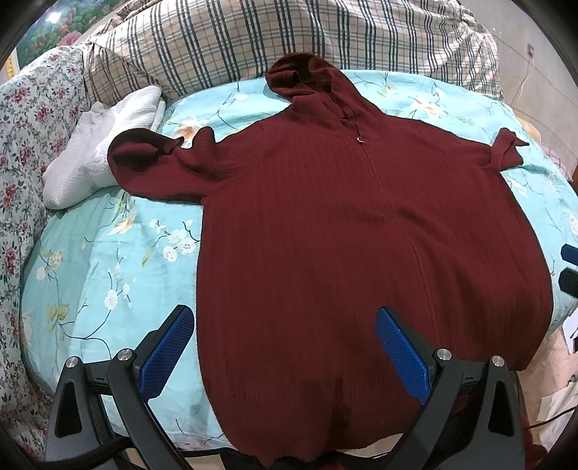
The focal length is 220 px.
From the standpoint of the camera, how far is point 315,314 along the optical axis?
0.20 meters

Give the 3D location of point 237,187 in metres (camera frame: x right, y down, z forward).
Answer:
(-0.067, -0.079, 0.304)

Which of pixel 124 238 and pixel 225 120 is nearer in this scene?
pixel 124 238

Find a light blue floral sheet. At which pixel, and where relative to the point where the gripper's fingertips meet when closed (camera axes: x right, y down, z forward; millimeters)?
[108,282], offset (-252, 21, 113)

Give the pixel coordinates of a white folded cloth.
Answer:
[97, 155]

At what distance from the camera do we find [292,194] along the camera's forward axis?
0.932ft

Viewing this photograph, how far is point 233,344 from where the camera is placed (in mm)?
187

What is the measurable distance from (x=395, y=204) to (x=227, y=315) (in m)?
0.24

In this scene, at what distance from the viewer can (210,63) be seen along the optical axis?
0.42 metres

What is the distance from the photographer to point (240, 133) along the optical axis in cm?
39.2

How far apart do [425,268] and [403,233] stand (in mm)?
49

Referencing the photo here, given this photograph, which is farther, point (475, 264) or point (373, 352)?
point (475, 264)

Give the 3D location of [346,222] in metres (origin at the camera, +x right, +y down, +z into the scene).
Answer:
(0.071, -0.024, 0.247)

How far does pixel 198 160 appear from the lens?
32.4cm

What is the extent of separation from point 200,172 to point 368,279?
283 mm

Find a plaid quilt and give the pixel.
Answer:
[289,32]

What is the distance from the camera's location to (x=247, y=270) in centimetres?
22.8

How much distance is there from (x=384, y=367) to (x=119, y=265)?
0.35m

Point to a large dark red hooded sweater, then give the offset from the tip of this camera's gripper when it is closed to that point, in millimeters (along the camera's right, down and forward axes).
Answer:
(343, 253), offset (61, -25, 93)

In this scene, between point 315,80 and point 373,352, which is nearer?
point 373,352

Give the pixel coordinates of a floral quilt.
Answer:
(21, 144)

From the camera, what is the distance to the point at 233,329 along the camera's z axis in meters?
0.20
